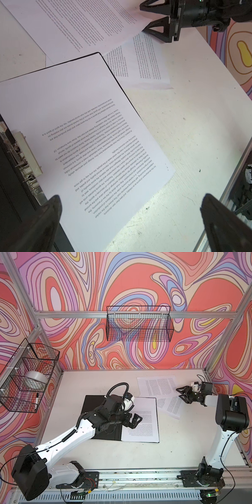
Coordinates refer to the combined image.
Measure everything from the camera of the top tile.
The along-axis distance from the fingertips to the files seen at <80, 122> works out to 0.182 m.
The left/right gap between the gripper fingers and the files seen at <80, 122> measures 0.093 m left.
